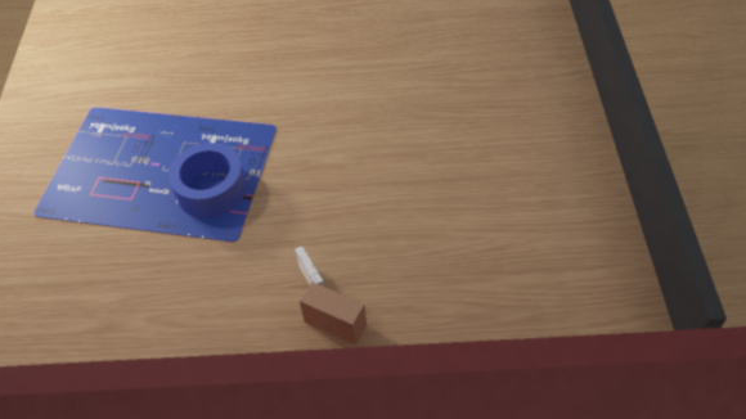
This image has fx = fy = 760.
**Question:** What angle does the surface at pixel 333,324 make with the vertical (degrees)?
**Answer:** 0 deg

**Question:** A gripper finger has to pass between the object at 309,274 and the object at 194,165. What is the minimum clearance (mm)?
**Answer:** 147 mm

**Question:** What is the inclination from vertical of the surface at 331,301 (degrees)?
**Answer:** 90 deg

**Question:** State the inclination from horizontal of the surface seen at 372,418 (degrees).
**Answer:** 90 deg

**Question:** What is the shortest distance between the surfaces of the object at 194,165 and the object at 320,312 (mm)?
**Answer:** 208 mm

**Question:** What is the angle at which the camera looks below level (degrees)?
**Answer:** 53 deg

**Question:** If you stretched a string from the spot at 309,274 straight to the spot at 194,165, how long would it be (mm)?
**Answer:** 280 mm

